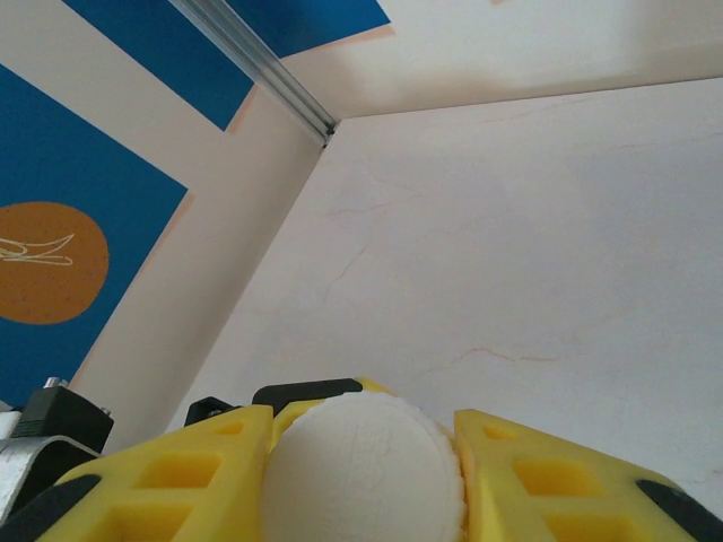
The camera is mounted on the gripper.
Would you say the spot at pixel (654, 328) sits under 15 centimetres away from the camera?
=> no
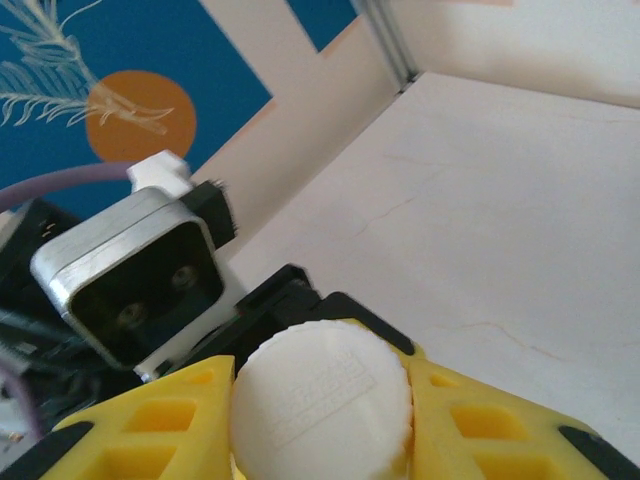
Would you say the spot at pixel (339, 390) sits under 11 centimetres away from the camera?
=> yes
